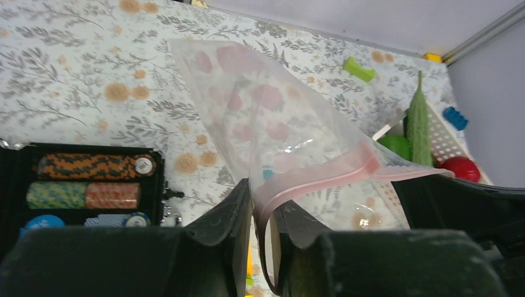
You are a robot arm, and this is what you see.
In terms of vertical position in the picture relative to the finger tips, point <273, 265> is further down.
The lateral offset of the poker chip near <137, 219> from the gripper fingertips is 19.0cm to the left.
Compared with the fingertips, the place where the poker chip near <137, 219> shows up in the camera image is lower.
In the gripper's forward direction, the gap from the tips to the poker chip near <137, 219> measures 9.8cm.
